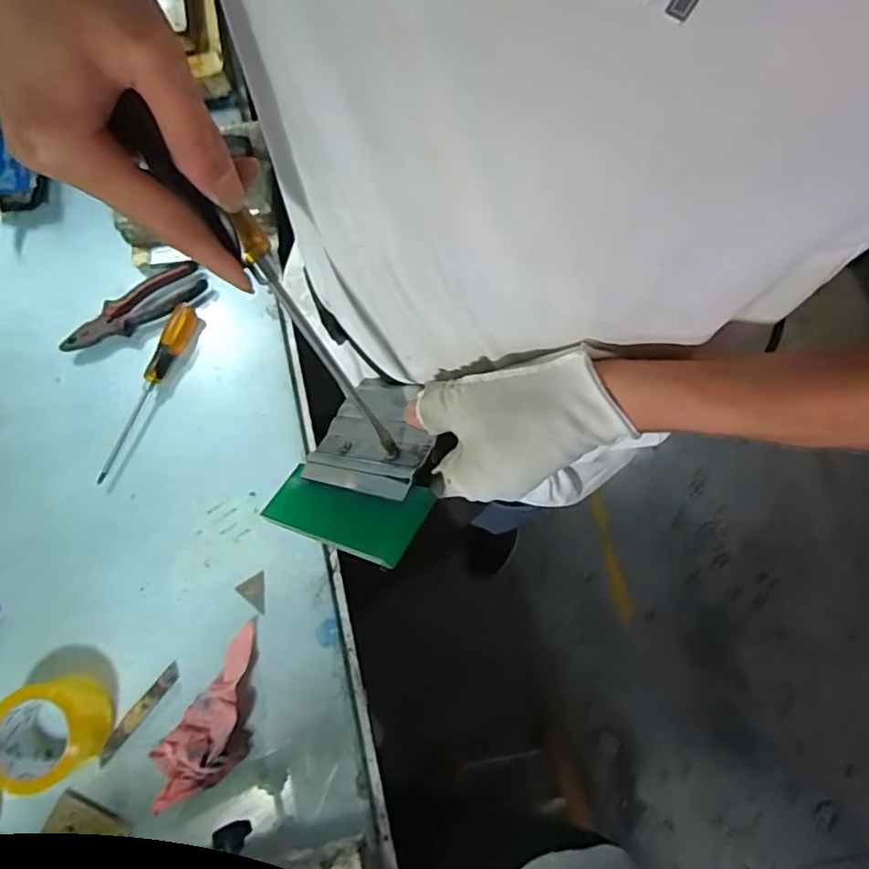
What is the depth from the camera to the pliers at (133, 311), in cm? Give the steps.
Opposite edges: (60, 350), (201, 271)
Physical span parallel to the image plane: about 20.9 cm
Apparent span = sqrt((201 - 60)^2 + (350 - 271)^2) = 162 px
Focal length: about 570 px
Distance from the camera = focal length * physical span / apparent span = 570 * 20.9 / 162 = 73.5 cm
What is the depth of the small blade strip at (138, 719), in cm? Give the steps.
Opposite edges: (178, 665), (99, 761)
Physical span parallel to the image plane: about 14.1 cm
Apparent span = sqrt((178 - 99)^2 + (761 - 665)^2) = 124 px
Distance from the camera = focal length * physical span / apparent span = 570 * 14.1 / 124 = 64.8 cm
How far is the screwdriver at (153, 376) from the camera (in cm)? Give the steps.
Opposite edges: (190, 305), (100, 485)
Physical span parallel to the image plane: about 25.2 cm
Apparent span = sqrt((190 - 100)^2 + (485 - 305)^2) = 201 px
Distance from the camera = focal length * physical span / apparent span = 570 * 25.2 / 201 = 71.5 cm
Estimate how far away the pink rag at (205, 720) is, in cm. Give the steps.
Opposite edges: (254, 621), (153, 813)
Physical span parallel to the image plane: about 23.8 cm
Apparent span = sqrt((254 - 153)^2 + (813 - 621)^2) = 217 px
Distance from the camera = focal length * physical span / apparent span = 570 * 23.8 / 217 = 62.5 cm
